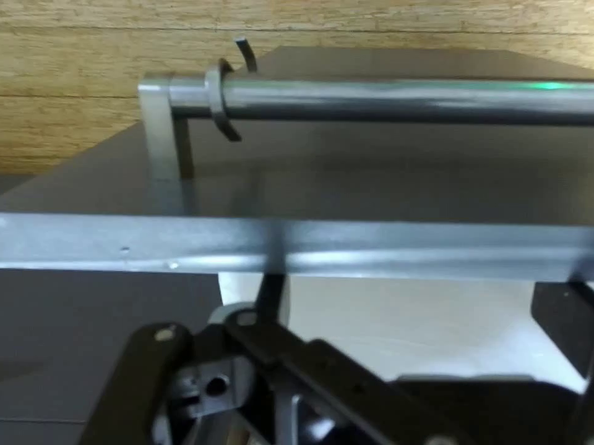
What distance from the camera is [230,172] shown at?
164mm

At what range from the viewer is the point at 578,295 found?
12.7 cm

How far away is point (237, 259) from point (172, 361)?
4.2 centimetres

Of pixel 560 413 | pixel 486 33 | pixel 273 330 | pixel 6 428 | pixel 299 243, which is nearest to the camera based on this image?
pixel 560 413

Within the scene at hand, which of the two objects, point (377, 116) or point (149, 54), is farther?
point (149, 54)

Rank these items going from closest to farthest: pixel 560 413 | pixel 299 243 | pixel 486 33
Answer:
pixel 560 413 → pixel 299 243 → pixel 486 33

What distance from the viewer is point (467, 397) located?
8.8cm

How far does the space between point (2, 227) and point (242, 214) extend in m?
0.071

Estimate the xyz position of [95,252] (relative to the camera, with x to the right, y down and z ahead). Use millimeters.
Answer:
(-59, 9, 138)

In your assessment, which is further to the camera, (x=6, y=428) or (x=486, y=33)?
(x=486, y=33)

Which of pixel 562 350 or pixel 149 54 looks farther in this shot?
pixel 149 54

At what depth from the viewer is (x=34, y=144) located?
1.021 m

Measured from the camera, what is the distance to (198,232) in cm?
13.3

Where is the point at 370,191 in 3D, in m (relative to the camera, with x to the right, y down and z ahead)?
(0.024, -0.010, 0.147)

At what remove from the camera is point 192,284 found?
1.891 ft

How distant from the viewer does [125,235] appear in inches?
5.33

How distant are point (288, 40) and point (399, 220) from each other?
33.91 inches

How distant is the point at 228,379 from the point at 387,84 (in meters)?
0.095

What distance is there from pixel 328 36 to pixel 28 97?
636mm

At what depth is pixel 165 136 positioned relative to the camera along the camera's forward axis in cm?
15.1

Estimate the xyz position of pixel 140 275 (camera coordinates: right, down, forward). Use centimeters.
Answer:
(-20.0, 6.9, 59.4)

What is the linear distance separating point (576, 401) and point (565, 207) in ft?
0.235

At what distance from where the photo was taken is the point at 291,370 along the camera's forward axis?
89 millimetres
